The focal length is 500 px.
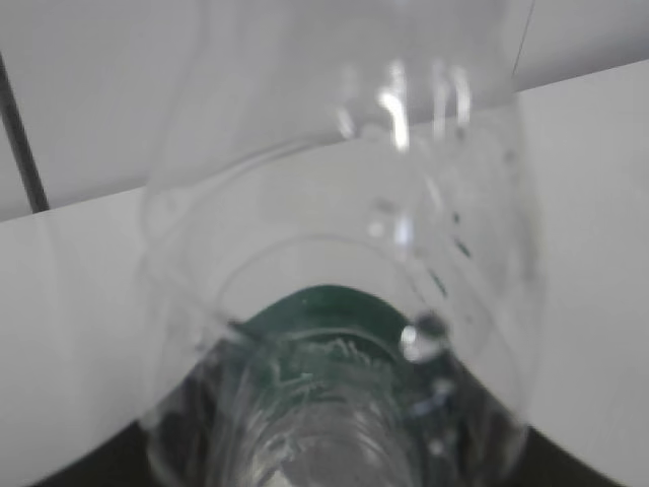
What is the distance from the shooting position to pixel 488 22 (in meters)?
0.43

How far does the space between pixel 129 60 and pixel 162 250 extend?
10.4cm

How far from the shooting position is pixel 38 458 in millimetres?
166

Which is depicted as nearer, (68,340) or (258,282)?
(68,340)

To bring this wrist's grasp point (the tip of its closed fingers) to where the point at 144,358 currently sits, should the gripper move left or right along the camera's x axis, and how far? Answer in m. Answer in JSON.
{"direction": "left", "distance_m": 0.074}

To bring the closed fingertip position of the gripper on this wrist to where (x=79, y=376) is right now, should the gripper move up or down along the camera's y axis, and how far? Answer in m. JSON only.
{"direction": "down", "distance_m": 0.026}

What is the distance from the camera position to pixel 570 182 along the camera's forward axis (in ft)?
1.12

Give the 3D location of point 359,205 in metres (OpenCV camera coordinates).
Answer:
(0.021, -0.013, 0.306)

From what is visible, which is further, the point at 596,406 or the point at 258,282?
the point at 258,282

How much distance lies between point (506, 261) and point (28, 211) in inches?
10.33

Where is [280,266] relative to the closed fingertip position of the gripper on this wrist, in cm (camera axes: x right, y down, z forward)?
(-2.5, -1.1, 13.4)

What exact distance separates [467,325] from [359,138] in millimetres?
191

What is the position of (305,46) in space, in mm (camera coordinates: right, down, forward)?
(-12, -118, 328)

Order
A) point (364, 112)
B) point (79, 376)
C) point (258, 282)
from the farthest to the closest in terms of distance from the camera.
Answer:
point (364, 112), point (258, 282), point (79, 376)

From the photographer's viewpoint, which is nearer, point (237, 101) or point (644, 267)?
point (644, 267)

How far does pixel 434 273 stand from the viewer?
0.853 ft

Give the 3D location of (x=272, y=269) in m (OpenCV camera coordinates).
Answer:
(-0.027, 0.022, 0.252)

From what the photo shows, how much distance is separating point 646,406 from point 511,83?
356mm

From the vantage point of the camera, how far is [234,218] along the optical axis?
0.924 ft

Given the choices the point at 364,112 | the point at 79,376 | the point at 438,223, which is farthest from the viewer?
the point at 364,112

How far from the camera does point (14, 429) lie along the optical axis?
174 millimetres

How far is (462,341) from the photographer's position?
0.22 metres

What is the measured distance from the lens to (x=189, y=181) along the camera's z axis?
30.3 centimetres

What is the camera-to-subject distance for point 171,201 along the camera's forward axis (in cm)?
28.7

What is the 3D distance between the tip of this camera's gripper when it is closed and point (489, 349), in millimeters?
122

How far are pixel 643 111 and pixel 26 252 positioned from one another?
49.4 centimetres

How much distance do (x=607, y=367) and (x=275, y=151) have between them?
23.2 centimetres
